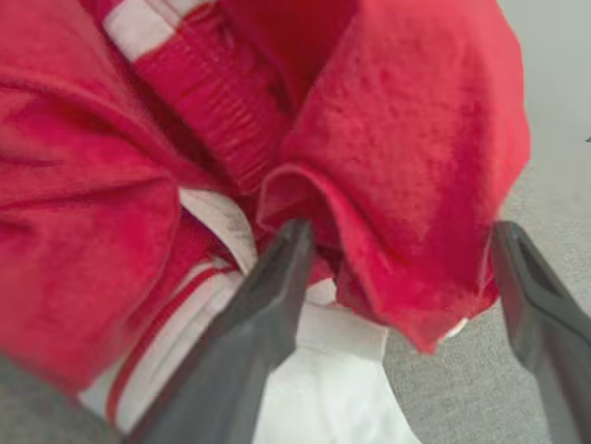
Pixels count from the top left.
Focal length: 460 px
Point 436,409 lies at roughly 17.8 centimetres from the camera.
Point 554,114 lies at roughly 80.8 centimetres from the camera.
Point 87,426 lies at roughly 14.0 centimetres from the camera.
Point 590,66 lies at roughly 70.4 centimetres from the camera.
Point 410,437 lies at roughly 14.2 centimetres from the camera.
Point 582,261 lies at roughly 28.7 centimetres from the camera.
